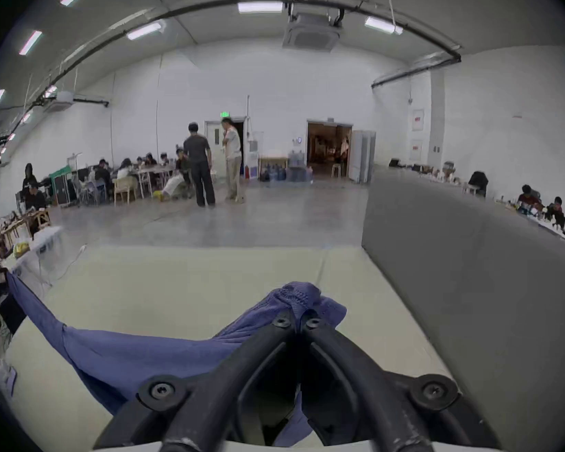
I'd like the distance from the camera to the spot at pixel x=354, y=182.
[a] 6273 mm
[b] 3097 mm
a

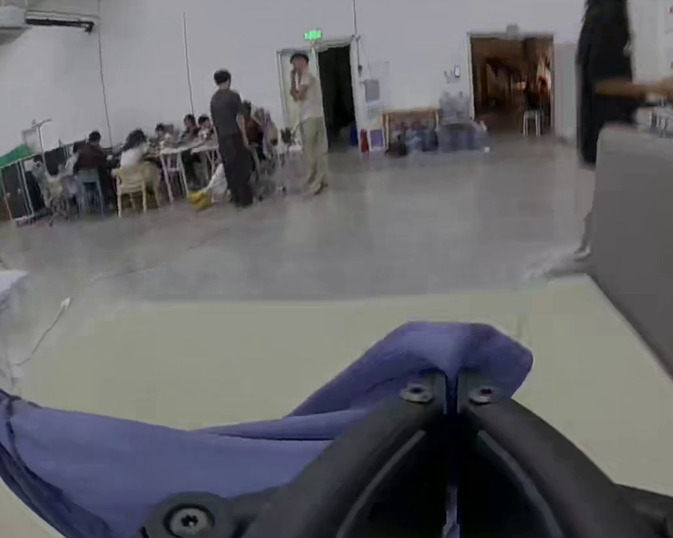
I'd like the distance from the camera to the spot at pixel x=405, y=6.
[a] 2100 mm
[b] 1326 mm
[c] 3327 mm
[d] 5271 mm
d

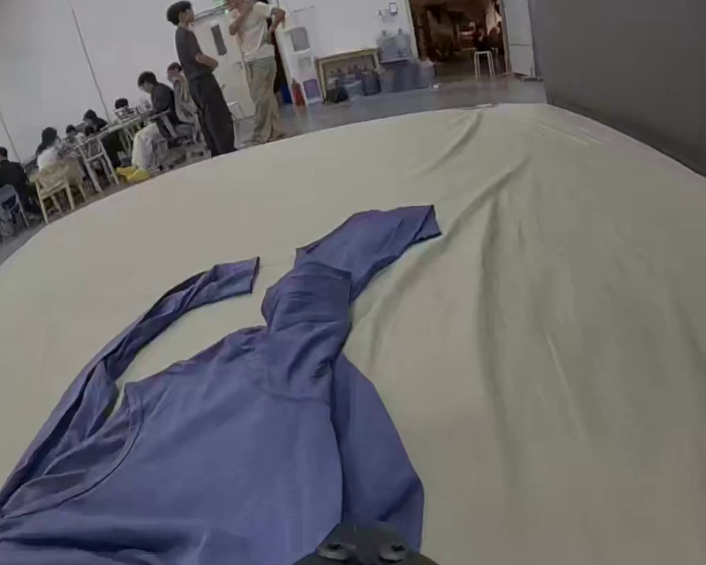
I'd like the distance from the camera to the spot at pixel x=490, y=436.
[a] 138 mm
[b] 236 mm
b

